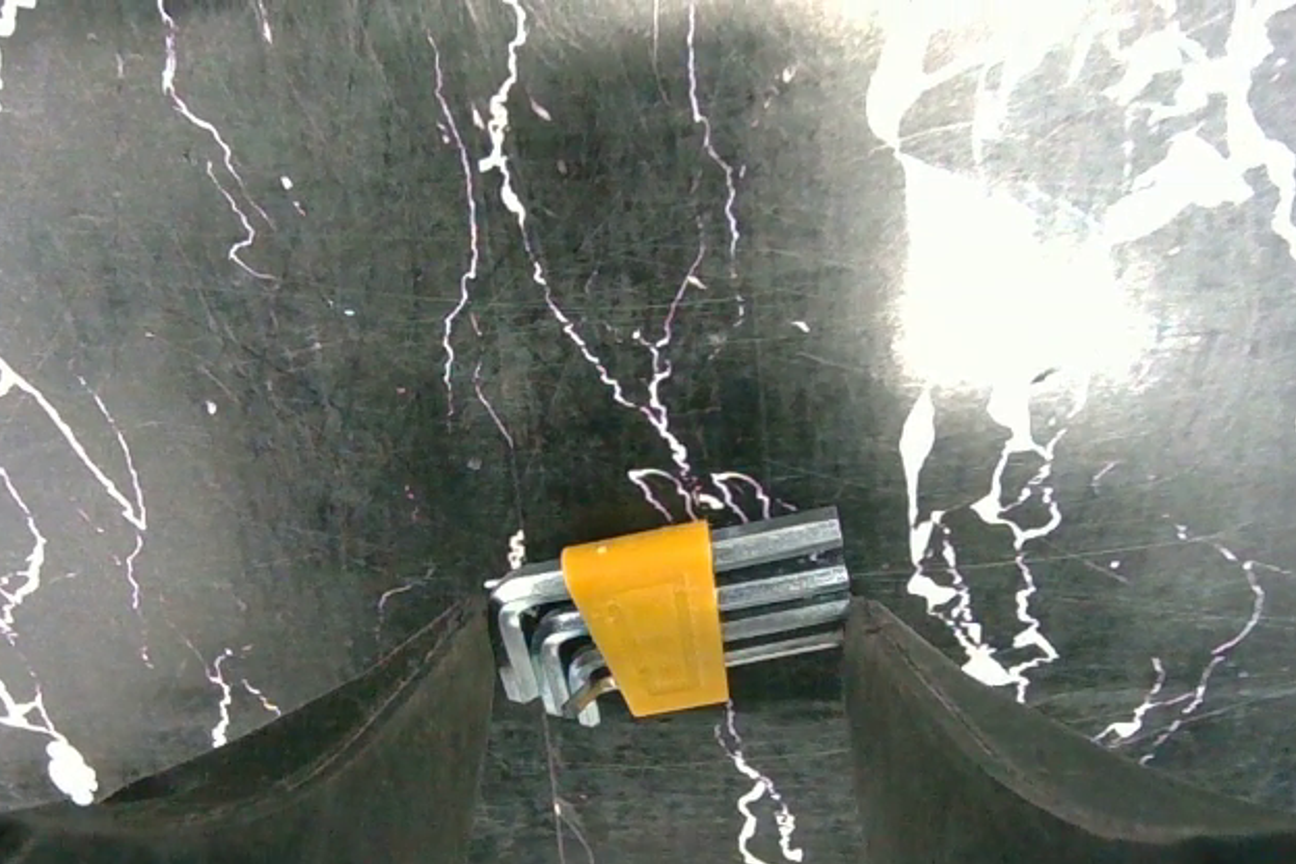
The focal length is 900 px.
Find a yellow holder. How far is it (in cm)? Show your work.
Pixel: (638, 580)
Endpoints: (591, 635), (718, 610)
Apparent span = √((718 − 591)² + (635 − 610)²) = 129 px
True span ≈ 2.0 cm
Distance from the camera = focal length × true span ÷ apparent span = 900 × 2.0 ÷ 129 = 14.0 cm
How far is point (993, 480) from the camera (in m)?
0.14
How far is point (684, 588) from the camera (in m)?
0.13
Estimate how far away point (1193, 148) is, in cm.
12.0
